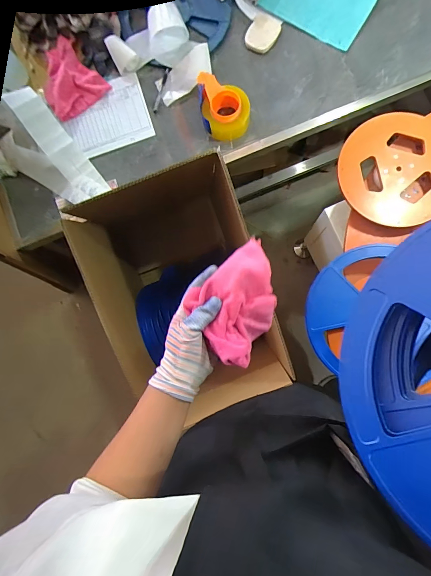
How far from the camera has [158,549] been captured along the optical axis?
199 millimetres

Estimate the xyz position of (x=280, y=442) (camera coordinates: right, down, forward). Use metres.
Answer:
(0.083, 0.198, 0.394)

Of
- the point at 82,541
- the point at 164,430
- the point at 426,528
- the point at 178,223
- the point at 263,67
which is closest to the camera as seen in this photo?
the point at 82,541

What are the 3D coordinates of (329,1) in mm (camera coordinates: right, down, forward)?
(319, -796, 916)

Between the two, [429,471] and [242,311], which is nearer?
[429,471]

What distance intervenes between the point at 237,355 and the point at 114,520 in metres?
0.209

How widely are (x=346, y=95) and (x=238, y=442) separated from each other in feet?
3.131

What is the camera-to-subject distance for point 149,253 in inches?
48.53

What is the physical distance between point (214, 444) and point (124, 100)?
985 millimetres

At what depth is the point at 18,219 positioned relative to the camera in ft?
3.461

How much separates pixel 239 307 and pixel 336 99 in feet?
2.654

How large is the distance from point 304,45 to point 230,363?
0.980 meters

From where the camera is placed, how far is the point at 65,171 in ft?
3.165

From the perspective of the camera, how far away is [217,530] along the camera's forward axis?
19.8cm

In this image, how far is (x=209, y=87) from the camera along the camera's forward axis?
2.861 ft

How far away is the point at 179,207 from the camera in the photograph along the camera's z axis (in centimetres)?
134.2

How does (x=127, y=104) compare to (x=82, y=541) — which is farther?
(x=127, y=104)

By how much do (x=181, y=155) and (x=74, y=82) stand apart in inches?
14.95

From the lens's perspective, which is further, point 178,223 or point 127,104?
point 178,223

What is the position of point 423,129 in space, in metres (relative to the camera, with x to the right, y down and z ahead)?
(0.496, -0.376, 0.767)

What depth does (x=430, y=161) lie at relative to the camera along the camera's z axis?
75.5 centimetres

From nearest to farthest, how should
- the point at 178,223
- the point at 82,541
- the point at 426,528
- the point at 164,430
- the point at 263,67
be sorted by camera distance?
the point at 82,541
the point at 426,528
the point at 164,430
the point at 263,67
the point at 178,223

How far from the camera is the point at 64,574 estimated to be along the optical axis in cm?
18.6
